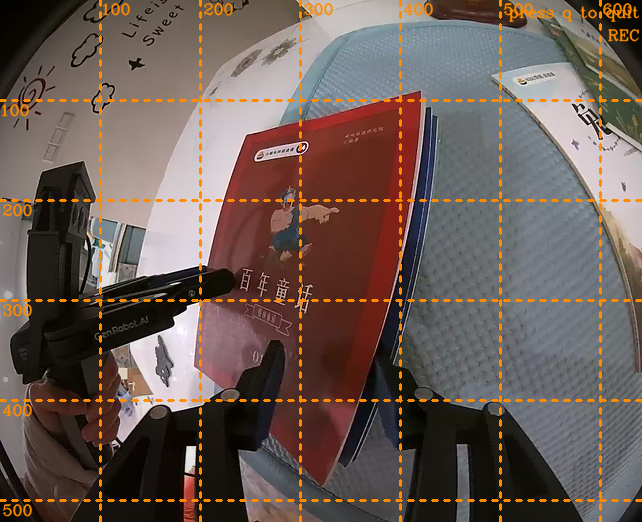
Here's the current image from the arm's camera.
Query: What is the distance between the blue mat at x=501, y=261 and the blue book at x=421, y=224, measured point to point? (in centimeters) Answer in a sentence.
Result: Between the blue mat at x=501, y=261 and the blue book at x=421, y=224, the distance is 4.8 cm.
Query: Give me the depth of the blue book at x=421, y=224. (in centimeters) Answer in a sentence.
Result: The camera is separated from the blue book at x=421, y=224 by 11.5 cm.
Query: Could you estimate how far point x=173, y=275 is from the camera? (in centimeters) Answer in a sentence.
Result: Relative to the camera, point x=173, y=275 sits at a depth of 18.1 cm.
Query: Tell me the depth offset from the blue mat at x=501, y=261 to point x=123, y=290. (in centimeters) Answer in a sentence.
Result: Seen from the camera, point x=123, y=290 lies further off than the blue mat at x=501, y=261 by about 4.6 cm.
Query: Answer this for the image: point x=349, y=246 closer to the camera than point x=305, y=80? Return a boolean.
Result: true
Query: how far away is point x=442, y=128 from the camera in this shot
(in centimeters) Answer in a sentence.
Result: From the lens, point x=442, y=128 is about 12.6 cm away.
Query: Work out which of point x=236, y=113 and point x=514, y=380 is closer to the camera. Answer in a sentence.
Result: Between point x=236, y=113 and point x=514, y=380, the one closer to the camera is point x=514, y=380.
